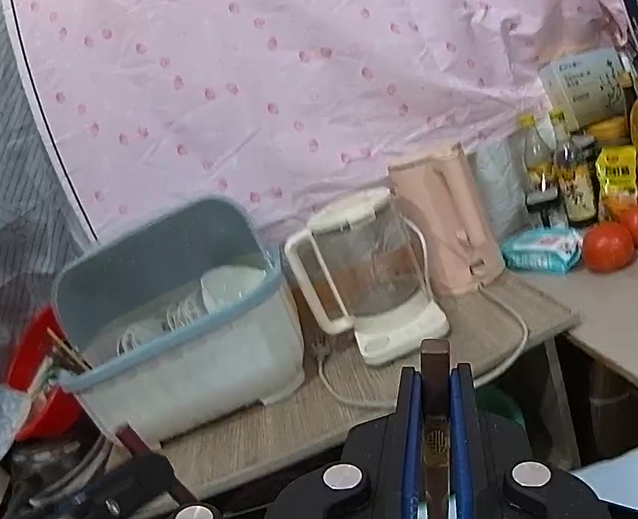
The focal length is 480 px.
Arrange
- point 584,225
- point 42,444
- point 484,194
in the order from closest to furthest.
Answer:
point 42,444 < point 584,225 < point 484,194

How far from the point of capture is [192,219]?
2.603 feet

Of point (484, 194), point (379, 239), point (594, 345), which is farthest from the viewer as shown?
point (484, 194)

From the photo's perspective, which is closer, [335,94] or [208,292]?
[208,292]

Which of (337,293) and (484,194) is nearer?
(337,293)

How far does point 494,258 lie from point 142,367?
1.992ft

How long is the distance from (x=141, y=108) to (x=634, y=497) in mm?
960

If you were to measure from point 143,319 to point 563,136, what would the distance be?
0.943 m

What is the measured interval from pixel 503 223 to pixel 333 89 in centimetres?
45.0

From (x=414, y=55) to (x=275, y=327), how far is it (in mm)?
582

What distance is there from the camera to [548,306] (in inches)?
25.52

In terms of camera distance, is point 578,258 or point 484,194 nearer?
point 578,258

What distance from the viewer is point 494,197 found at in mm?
972

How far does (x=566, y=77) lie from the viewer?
0.935 metres

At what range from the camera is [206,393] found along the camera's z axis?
27.54 inches

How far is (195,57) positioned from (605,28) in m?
0.932

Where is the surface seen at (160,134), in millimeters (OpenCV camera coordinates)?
(-310, -230, 858)

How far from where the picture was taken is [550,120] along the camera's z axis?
942 millimetres

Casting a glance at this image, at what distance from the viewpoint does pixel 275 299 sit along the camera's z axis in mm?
701

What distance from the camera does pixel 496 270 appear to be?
0.797 metres

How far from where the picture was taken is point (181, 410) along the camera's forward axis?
2.312 ft

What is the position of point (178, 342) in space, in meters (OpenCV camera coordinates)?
(-0.202, 0.114, 0.656)

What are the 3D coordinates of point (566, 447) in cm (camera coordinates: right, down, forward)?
(43.4, 34.8, 74.3)
